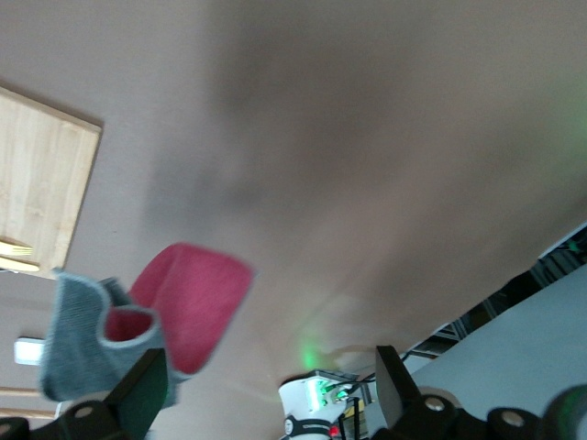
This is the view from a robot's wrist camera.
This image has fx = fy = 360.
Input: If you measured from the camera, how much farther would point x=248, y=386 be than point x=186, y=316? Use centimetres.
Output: 75.0cm.
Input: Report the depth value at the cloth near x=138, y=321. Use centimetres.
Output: 27.0cm.
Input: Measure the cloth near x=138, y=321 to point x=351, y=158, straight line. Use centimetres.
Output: 36.4cm.
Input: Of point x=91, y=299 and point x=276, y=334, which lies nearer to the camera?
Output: Point x=91, y=299.
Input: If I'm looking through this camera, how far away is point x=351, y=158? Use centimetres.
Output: 52.1cm.
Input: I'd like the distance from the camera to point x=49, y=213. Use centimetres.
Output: 51.9cm.
